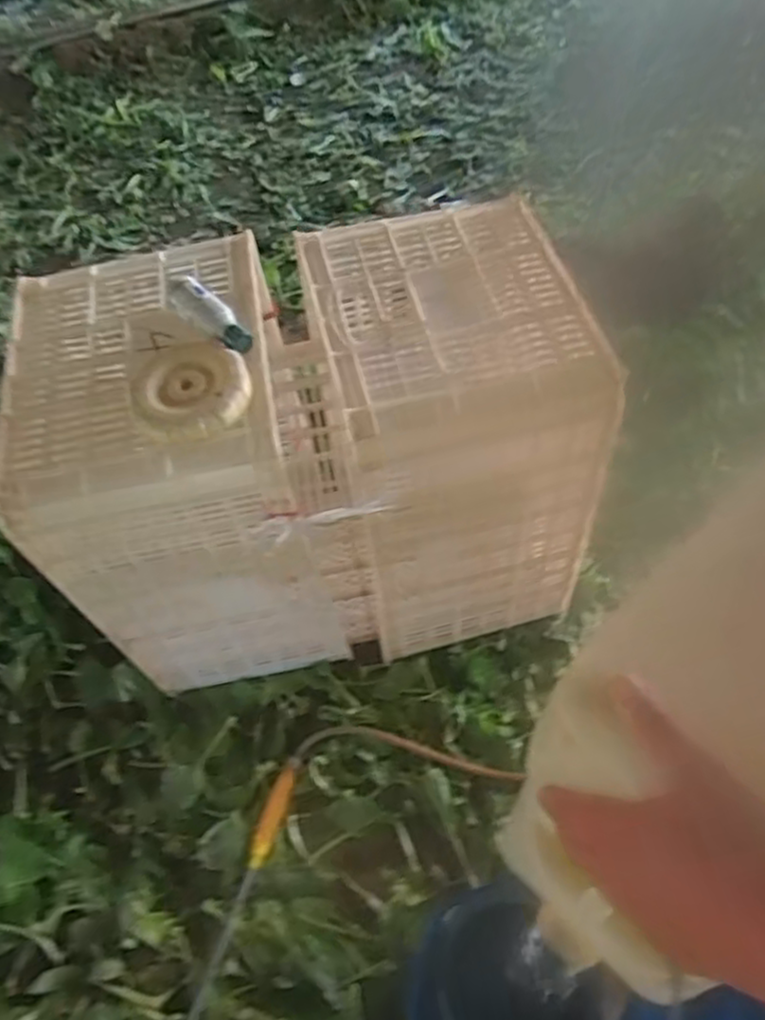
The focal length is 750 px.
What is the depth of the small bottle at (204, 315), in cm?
87.3
